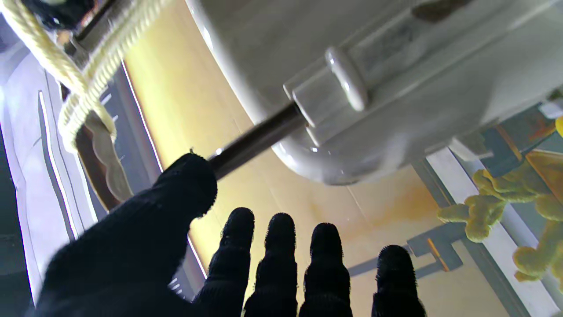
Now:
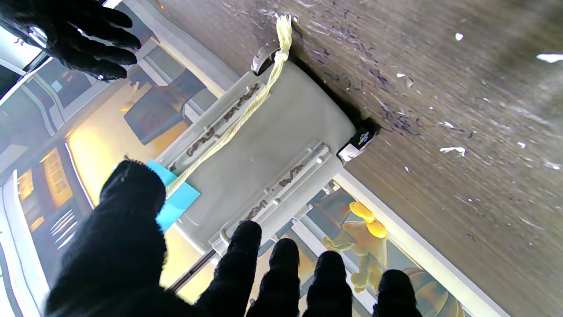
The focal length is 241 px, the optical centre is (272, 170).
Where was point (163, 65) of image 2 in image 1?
out of view
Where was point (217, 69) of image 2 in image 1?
out of view
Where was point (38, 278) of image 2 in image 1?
[68, 150]
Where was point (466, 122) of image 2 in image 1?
out of view
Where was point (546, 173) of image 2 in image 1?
out of view
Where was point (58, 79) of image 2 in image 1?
out of view
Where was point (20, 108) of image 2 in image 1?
out of view
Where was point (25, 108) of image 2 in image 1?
out of view
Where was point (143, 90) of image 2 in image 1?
out of view
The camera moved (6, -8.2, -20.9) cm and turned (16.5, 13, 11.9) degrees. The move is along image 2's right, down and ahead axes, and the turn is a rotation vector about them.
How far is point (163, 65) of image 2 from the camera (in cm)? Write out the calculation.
In image 1: out of view, so can't triangulate
Estimated depth ~ 81.5 cm
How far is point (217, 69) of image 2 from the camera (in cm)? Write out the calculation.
In image 1: out of view, so can't triangulate
Estimated depth ~ 75.7 cm
